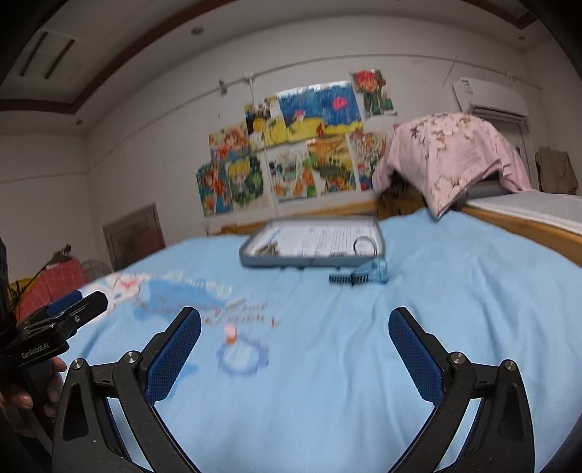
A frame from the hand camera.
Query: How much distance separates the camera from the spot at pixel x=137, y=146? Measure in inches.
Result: It's 59.6 inches away.
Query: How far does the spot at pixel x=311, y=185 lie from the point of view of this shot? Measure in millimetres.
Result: The depth is 1396 millimetres.
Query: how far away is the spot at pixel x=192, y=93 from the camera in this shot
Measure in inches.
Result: 52.7 inches or so.
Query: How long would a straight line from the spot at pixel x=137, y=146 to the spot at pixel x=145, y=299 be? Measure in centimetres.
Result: ~185.8 centimetres
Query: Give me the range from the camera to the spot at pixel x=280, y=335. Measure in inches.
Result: 11.1 inches.
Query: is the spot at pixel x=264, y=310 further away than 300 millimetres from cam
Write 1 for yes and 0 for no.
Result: 1
